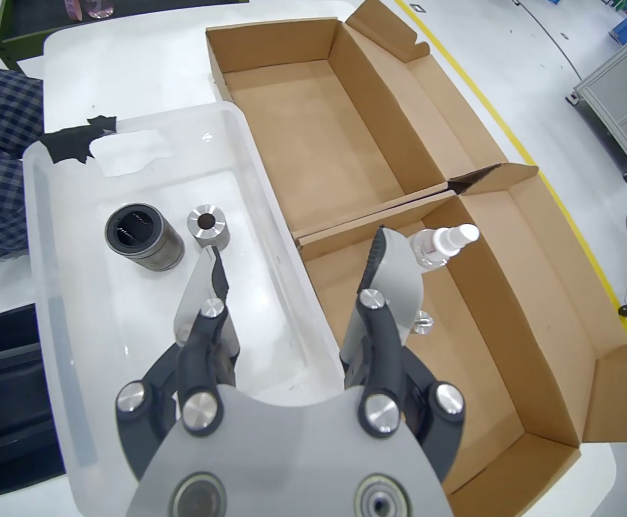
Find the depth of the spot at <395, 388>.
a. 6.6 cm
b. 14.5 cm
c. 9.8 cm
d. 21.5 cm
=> a. 6.6 cm
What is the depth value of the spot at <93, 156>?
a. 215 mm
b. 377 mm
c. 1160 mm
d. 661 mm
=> a. 215 mm
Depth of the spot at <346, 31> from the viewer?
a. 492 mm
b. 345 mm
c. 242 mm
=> b. 345 mm
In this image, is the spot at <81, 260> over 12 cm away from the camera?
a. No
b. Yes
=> b. Yes
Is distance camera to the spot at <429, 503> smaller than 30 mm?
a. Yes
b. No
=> b. No
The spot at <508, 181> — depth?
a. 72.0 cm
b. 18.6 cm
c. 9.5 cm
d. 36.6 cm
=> d. 36.6 cm
